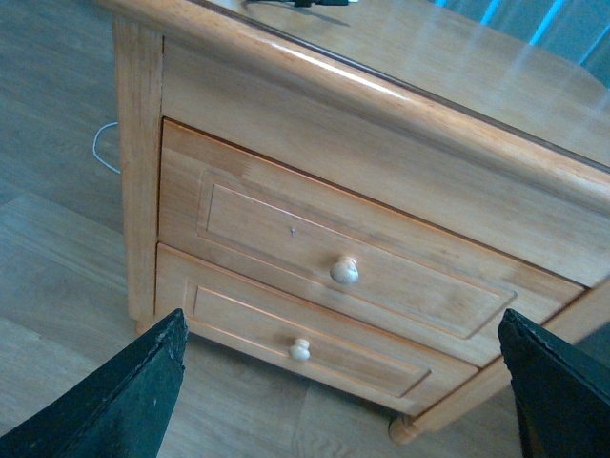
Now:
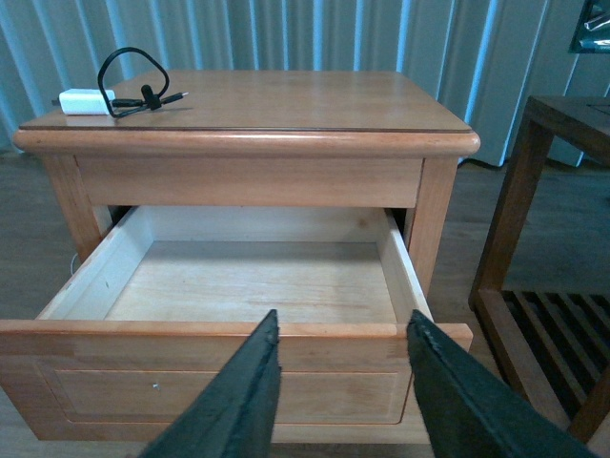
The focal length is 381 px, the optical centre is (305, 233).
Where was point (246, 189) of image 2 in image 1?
[387, 179]
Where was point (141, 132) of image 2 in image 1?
[281, 41]
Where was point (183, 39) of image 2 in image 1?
out of view
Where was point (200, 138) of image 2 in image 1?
[368, 88]
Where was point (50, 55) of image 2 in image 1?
out of view
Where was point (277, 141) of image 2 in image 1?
[479, 138]
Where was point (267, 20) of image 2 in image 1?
out of view
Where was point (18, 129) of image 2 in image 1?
out of view
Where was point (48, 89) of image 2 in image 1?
out of view
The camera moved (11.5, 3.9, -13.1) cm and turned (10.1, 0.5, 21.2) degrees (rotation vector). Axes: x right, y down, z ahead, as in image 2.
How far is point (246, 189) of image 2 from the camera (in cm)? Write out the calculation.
Match in image 1: (387, 179)
Lens distortion: small
Without the rotation = (387, 179) rotated by (-10.1, -0.5, -21.2) degrees = (370, 220)
Disparity in x = 370 - 246 = 124 px
Pixels from centre = 370 - 305 = 65 px
Depth = (focal length × move right - pixels from centre × move ahead) / disparity = (381 × 11.5 - 65 × (-13.1)) / 124 = (4381.5 - (-851.5)) / 124 = 5233 / 124 = 42.2 cm
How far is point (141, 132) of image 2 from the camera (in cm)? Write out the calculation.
Match in image 1: (281, 41)
Lens distortion: small
Without the rotation = (281, 41) rotated by (-10.1, -0.5, -21.2) degrees = (228, 138)
Disparity in x = 228 - 141 = 87 px
Pixels from centre = 228 - 305 = -77 px
Depth = (focal length × move right - pixels from centre × move ahead) / disparity = (381 × 11.5 - (-77) × (-13.1)) / 87 = (4381.5 - 1008.7) / 87 = 3372.8 / 87 = 38.8 cm
